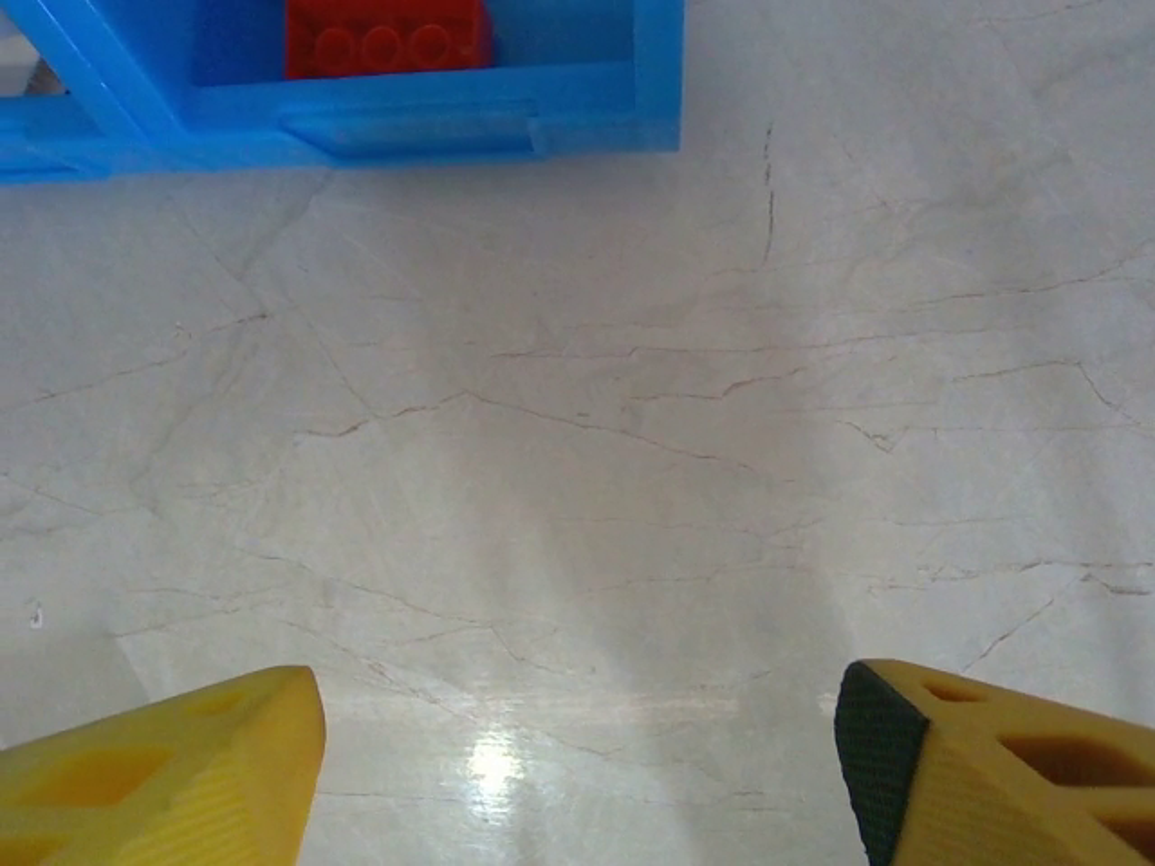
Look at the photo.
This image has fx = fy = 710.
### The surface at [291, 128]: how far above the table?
5.5 centimeters

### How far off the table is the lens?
24.8 centimeters

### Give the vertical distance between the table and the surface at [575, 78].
5.6 centimeters

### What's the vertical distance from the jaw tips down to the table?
15.9 centimeters

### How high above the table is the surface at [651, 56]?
6.9 centimeters

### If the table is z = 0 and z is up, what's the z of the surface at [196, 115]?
5.8 centimeters

